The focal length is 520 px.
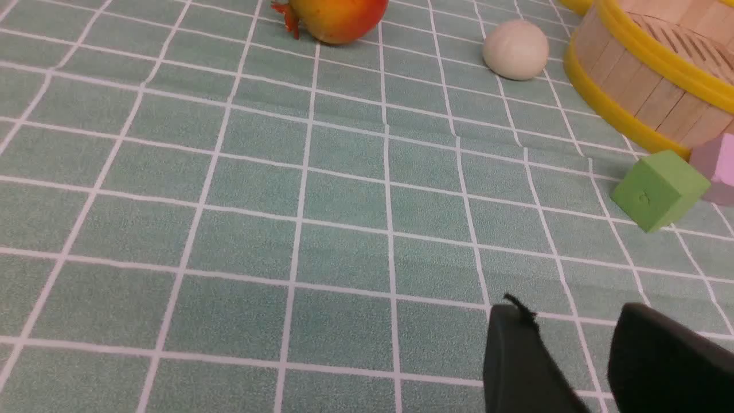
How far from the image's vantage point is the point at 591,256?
11.69 inches

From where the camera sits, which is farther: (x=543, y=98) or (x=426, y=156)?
(x=543, y=98)

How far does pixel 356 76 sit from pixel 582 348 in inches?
8.92

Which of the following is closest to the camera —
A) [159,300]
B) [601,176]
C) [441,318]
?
[159,300]

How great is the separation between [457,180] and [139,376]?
7.89 inches

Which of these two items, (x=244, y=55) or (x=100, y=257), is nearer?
(x=100, y=257)

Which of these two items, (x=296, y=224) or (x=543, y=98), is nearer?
(x=296, y=224)

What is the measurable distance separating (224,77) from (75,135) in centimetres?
9.7

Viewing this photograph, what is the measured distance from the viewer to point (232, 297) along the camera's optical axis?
0.22m

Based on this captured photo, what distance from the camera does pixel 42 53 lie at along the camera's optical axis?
298mm

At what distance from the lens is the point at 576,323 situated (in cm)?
26.0

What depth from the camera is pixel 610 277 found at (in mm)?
288

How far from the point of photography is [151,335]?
0.664 ft

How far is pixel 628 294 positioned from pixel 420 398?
0.14 metres

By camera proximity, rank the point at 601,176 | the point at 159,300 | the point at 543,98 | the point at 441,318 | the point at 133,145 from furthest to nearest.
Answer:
1. the point at 543,98
2. the point at 601,176
3. the point at 133,145
4. the point at 441,318
5. the point at 159,300

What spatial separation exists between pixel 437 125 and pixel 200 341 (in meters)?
0.21

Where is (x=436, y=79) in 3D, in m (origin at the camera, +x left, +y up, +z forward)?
(-0.050, 0.100, 0.386)

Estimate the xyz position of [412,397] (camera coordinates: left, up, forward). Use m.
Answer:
(-0.017, -0.075, 0.212)

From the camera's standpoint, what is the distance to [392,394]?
211 millimetres

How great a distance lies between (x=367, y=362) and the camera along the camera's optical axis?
217 mm

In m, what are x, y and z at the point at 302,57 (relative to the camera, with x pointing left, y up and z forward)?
(0.047, 0.109, 0.362)

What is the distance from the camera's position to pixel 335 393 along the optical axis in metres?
0.20
